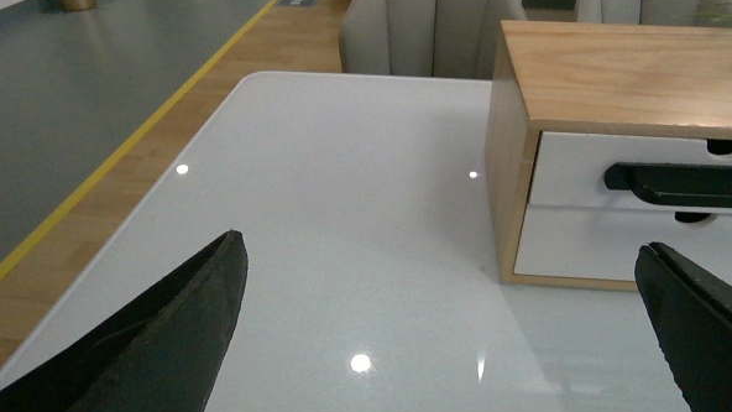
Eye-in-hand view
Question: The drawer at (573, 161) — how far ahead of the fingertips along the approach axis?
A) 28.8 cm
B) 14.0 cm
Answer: A)

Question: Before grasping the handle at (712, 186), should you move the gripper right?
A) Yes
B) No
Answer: A)

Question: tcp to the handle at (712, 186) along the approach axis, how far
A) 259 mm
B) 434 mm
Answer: A)

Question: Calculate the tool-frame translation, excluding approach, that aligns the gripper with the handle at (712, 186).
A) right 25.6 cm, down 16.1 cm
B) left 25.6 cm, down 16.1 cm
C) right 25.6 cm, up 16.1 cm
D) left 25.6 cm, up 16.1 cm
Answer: A)

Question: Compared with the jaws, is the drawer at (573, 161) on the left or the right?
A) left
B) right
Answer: B)

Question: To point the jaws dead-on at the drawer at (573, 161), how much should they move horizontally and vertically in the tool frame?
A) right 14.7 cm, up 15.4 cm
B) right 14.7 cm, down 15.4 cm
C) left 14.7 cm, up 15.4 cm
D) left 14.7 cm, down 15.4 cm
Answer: B)

